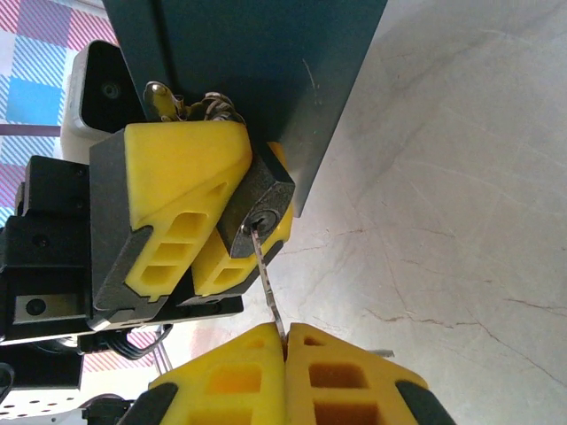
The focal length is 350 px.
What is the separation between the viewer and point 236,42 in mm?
94

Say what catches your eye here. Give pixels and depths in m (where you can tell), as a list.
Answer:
- key (267, 287)
- small dark padlock (259, 208): 0.100 m
- blue painted tin (258, 62): 0.098 m
- ring (216, 98)

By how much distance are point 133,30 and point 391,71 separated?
0.498 ft

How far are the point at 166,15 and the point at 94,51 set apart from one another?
83mm

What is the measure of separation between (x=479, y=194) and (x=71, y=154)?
0.589ft

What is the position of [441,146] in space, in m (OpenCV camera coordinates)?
(0.076, -0.032, 0.162)

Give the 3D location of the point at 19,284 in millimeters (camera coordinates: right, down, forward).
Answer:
(-90, 25, 120)

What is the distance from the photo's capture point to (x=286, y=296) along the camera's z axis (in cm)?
27.9

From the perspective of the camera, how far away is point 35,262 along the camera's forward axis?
12.0cm

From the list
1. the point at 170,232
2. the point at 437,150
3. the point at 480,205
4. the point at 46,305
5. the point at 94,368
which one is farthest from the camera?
the point at 94,368

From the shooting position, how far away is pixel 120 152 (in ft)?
0.33

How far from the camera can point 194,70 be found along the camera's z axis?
0.10m

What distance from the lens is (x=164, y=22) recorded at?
0.09 m

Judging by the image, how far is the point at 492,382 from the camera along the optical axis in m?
0.13

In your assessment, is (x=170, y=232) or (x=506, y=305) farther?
(x=506, y=305)

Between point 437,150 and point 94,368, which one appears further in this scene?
point 94,368

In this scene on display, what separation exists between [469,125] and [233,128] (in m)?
0.11

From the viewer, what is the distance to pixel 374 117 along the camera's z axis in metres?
0.21
